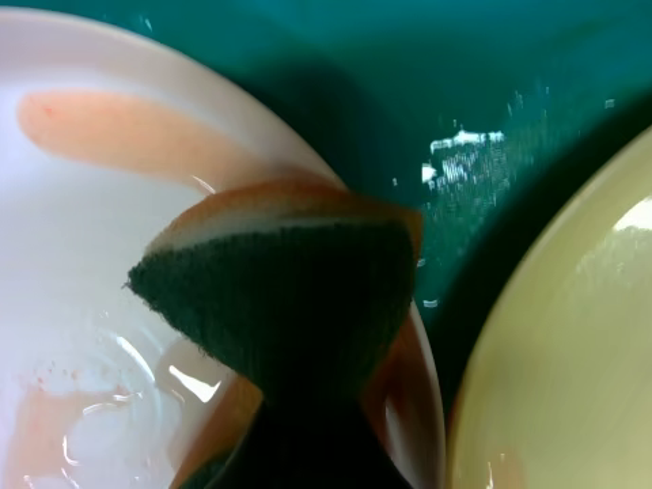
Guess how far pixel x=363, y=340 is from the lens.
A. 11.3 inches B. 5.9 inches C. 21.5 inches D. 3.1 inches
D.
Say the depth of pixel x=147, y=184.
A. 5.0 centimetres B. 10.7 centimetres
B.
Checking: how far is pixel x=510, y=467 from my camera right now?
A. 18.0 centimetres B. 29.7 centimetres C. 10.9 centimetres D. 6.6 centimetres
C.
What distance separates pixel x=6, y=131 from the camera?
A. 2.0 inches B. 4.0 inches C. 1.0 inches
B.
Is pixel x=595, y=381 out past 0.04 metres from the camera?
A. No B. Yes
B.
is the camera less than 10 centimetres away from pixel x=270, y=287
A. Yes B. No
A.
